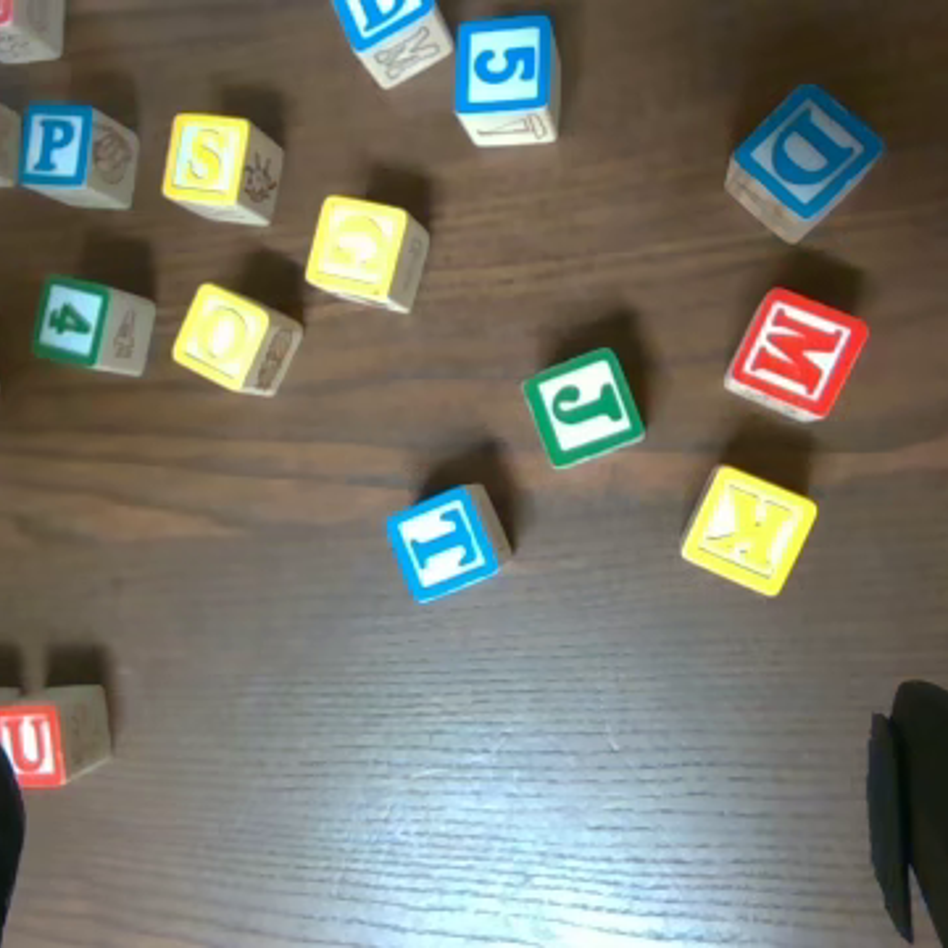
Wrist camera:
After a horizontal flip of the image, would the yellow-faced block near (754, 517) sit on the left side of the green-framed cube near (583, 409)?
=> Yes
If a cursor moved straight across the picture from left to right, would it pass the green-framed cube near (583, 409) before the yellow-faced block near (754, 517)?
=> Yes
